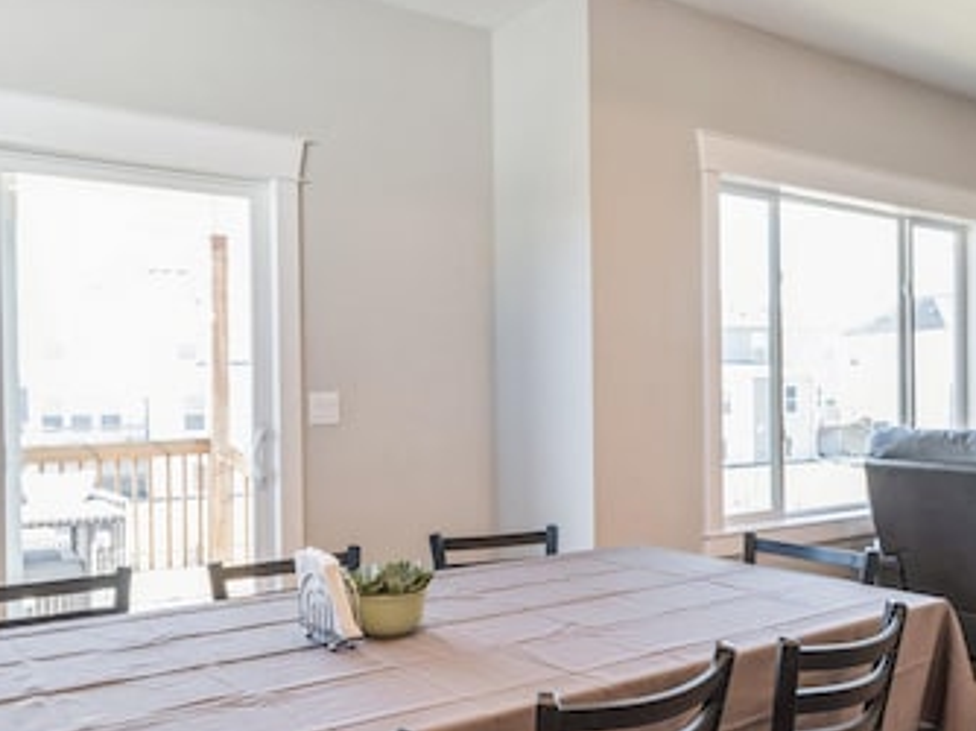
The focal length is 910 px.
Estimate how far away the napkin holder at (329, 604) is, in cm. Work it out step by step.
Endpoints: (311, 546), (335, 649)
Actual size ~ 21.8 cm
Size in the image = sqrt((335 - 311)**2 + (649 - 546)**2) = 106 px
Depth = focal length * actual size / size in the image = 910 * 21.8 / 106 = 187.2 cm
